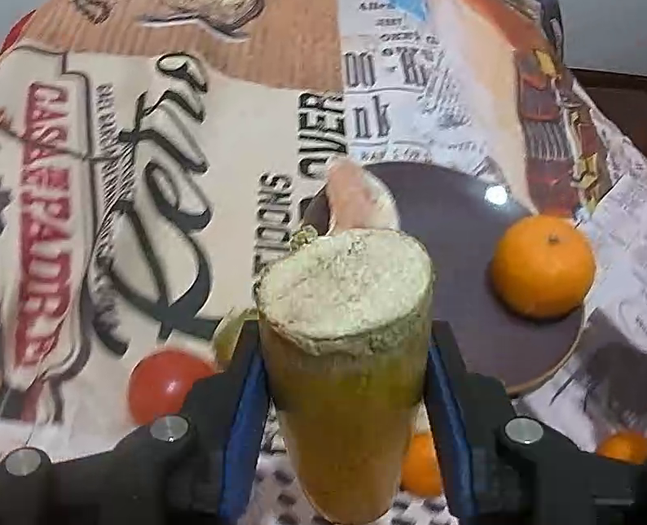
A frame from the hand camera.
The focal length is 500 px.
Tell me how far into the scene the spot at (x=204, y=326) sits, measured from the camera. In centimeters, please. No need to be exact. Around 28 cm.
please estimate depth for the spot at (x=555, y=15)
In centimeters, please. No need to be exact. Roughly 126 cm from the viewpoint.
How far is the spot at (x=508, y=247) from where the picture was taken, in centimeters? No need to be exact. About 30 cm.
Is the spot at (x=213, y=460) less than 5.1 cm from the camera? no
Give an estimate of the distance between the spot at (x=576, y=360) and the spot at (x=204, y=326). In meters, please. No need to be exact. Close to 0.23 m.
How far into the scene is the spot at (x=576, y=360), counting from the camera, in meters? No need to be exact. The depth is 0.29 m.
